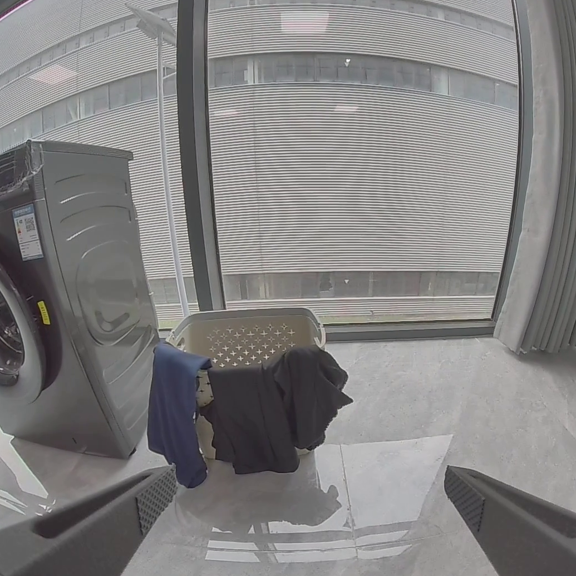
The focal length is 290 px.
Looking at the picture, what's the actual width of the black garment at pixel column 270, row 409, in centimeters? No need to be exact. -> ~31 cm.
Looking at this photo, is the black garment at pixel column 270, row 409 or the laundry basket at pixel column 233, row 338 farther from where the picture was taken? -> The laundry basket.
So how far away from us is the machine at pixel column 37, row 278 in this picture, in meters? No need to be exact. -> ~0.47 m.
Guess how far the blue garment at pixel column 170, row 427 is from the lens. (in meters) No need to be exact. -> ~0.58 m.
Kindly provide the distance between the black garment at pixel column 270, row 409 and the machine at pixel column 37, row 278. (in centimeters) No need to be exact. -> ~58 cm.
